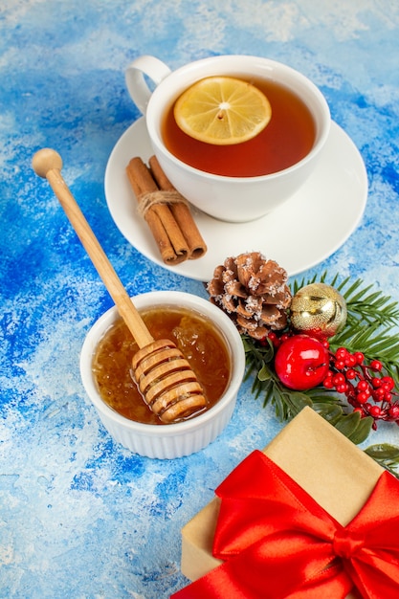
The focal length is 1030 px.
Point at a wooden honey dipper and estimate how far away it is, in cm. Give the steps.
Position in the image: (152, 355)
Edges: (39, 150), (187, 416)
Apparent size = √((187 - 39)² + (416 - 150)²) = 304 px
Actual size ≈ 14.9 cm
Depth = focal length · actual size / apparent size = 1030 · 14.9 / 304 = 50.5 cm
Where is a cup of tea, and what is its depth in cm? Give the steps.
Position in the image: (248, 160)
Edges: (129, 93), (315, 164)
Apparent size = √((315 - 129)² + (164 - 93)²) = 199 px
Actual size ≈ 11.1 cm
Depth = focal length · actual size / apparent size = 1030 · 11.1 / 199 = 57.5 cm
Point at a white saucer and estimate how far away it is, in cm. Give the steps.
Position in the image: (264, 234)
Edges: (109, 210), (362, 211)
Apparent size = √((362 - 109)² + (211 - 210)²) = 253 px
Actual size ≈ 14.5 cm
Depth = focal length · actual size / apparent size = 1030 · 14.5 / 253 = 59.0 cm
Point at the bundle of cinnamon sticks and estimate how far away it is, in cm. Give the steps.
Position in the image: (165, 212)
Edges: (135, 157), (190, 258)
Apparent size = √((190 - 135)² + (258 - 157)²) = 115 px
Actual size ≈ 6.5 cm
Depth = focal length · actual size / apparent size = 1030 · 6.5 / 115 = 58.2 cm
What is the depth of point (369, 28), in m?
0.726
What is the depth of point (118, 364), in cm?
52.0
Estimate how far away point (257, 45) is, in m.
0.715
